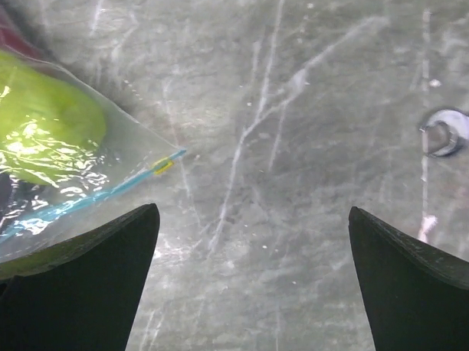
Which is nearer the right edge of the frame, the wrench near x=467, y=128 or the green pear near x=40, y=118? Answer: The wrench.
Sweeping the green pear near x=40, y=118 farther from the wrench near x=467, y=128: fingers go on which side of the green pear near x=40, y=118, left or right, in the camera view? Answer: Right.
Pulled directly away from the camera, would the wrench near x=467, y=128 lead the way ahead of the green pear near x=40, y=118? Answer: Yes.
